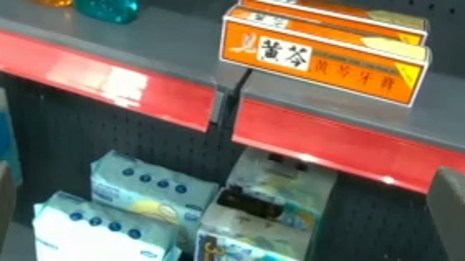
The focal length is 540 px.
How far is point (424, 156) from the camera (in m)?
0.45
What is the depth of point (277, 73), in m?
0.52
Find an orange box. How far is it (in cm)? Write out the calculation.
Location: (368, 65)
Opposite edges: (224, 30), (422, 77)
Span in pixels = sqrt((422 - 224)^2 + (77 - 30)^2) = 204 px
Actual span: about 18.3 cm
Depth = focal length * actual span / span in pixels = 540 * 18.3 / 204 = 48.4 cm
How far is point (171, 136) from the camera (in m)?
0.88
